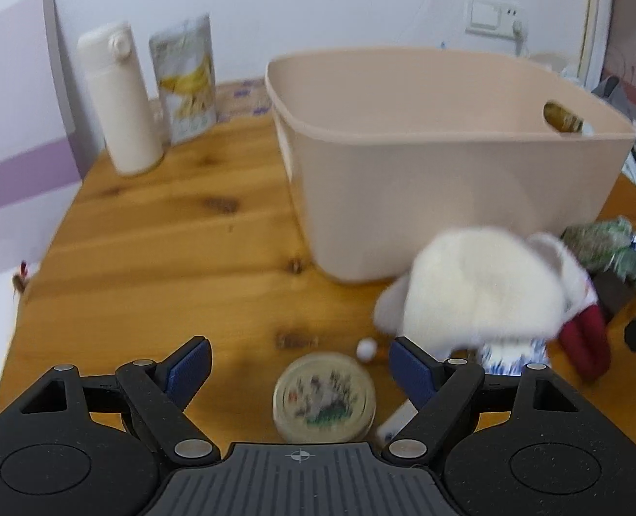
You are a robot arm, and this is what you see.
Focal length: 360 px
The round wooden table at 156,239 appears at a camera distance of 304 millimeters.
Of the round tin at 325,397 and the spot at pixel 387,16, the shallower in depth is the round tin at 325,397.
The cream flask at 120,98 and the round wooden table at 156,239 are 169 millimeters apart.
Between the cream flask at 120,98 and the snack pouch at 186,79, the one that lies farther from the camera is the snack pouch.
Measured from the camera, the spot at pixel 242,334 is 233 millimeters away.
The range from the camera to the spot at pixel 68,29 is 450 millimeters.
